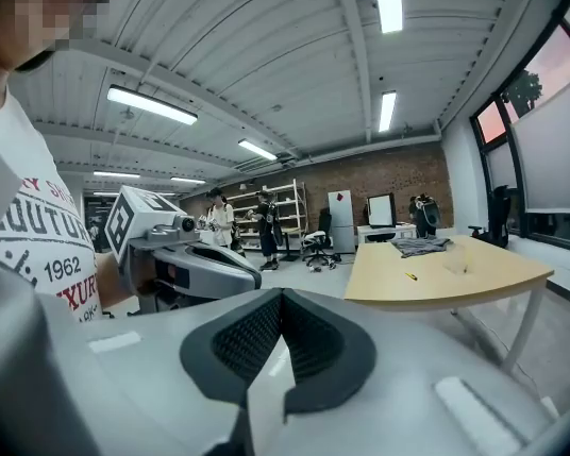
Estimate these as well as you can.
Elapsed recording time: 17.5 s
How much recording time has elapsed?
The elapsed recording time is 17.5 seconds.

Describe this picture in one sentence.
A wide-angle view from a gripper shows a large room with a light wooden table holding a crumpled grey cloth, a person in a white printed shirt close by on the left, and people, shelves and a brick wall in the background.

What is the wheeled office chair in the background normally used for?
It is normally used for sitting on, usually while working at a desk.

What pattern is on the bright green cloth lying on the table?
The cloth is grey, not bright green.

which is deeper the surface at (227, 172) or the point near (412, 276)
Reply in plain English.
Between the surface at (227, 172) and the point near (412, 276), the one lying at greater depth is the surface at (227, 172).

